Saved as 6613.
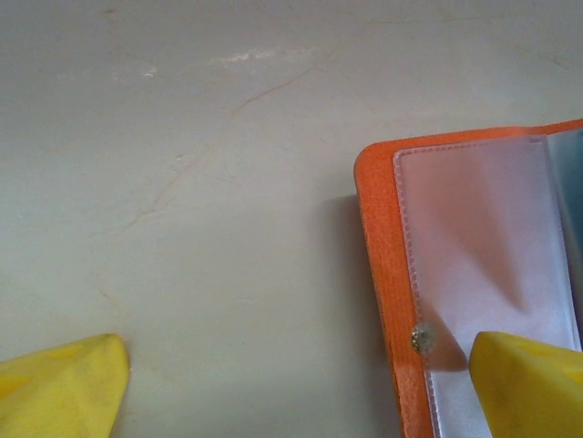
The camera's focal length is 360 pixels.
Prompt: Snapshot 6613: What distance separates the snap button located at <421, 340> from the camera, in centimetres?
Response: 9.0 cm.

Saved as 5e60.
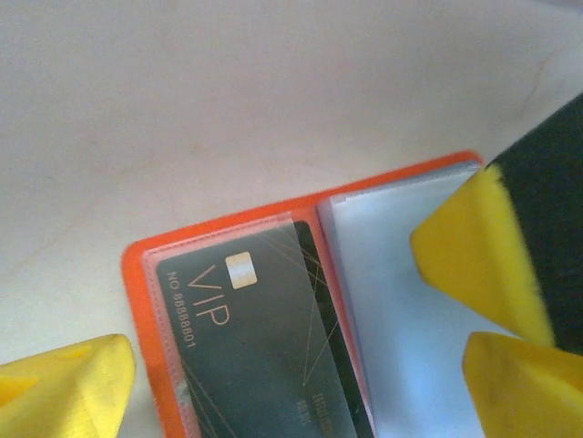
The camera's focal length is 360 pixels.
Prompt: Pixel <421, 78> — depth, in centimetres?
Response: 15.4 cm.

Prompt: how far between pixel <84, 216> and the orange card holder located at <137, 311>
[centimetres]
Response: 4.0 cm.

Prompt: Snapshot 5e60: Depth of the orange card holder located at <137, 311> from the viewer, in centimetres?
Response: 12.7 cm.

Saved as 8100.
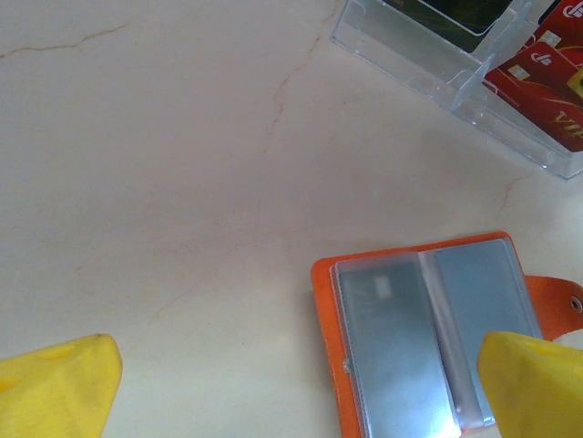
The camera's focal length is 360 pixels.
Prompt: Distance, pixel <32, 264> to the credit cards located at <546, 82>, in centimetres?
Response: 32.1 cm.

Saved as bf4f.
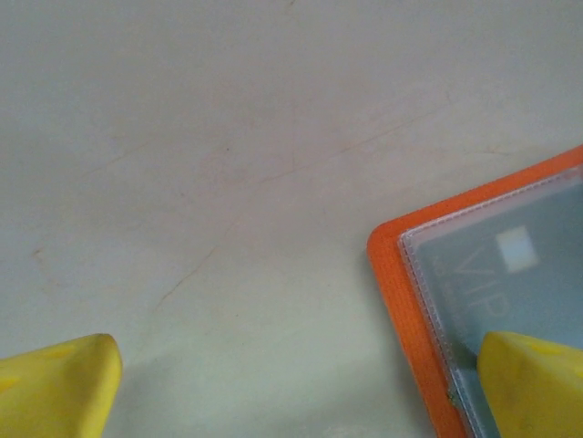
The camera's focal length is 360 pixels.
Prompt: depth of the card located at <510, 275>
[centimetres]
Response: 10.9 cm.

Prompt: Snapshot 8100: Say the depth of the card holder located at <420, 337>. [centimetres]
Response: 18.2 cm.

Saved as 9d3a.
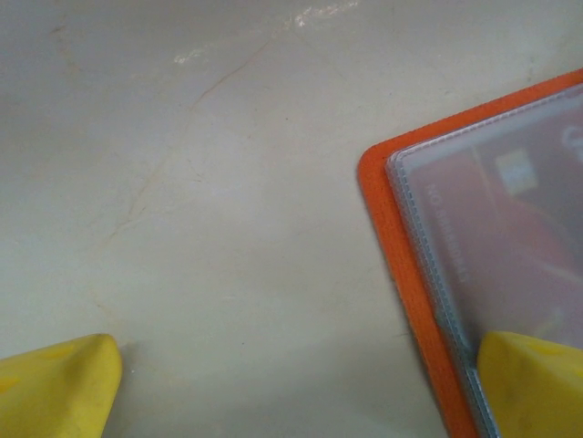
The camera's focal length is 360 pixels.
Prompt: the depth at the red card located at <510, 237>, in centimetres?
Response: 10.1 cm.

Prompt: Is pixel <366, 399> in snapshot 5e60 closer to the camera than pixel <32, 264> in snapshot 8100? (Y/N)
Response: Y.

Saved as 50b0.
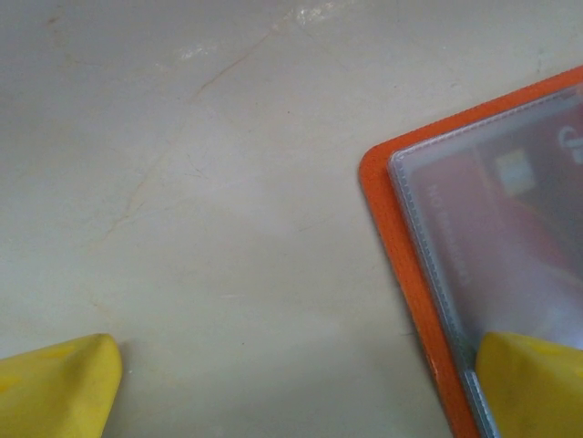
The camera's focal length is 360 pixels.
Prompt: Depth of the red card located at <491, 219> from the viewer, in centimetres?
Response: 9.8 cm.

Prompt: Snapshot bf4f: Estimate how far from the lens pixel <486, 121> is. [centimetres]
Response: 11.2 cm.

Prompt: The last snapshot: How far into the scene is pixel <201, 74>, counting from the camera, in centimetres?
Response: 9.8 cm.

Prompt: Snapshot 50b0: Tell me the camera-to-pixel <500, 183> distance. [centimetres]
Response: 9.8 cm.

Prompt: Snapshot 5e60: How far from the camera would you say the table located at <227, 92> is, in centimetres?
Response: 14.3 cm.

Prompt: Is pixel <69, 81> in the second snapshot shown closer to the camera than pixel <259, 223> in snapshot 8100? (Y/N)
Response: Y.

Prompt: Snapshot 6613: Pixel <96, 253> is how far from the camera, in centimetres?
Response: 9.5 cm.

